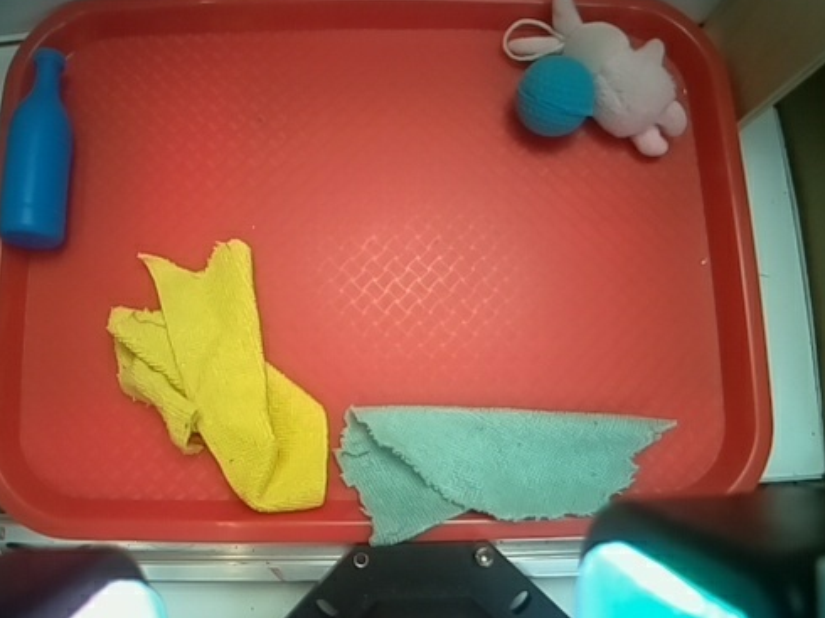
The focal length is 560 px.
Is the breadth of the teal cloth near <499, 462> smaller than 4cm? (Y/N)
N

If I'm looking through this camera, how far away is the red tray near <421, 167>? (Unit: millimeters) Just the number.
310

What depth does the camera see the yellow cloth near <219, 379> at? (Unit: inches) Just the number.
11.4

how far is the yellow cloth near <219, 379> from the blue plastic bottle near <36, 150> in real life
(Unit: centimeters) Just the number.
15.8

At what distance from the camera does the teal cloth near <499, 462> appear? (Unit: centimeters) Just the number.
28.9

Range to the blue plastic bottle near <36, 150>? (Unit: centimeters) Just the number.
28.6

